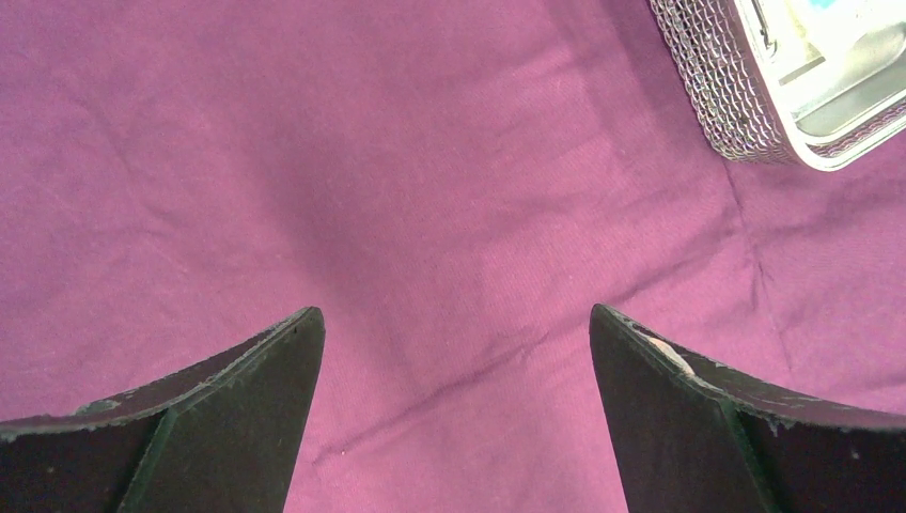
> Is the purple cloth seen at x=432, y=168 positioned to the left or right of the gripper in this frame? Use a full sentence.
To center on the purple cloth, the arm must translate left.
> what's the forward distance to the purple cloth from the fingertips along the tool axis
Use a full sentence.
Measured along the approach axis, the fingertips are short of the purple cloth by 5.0 inches.
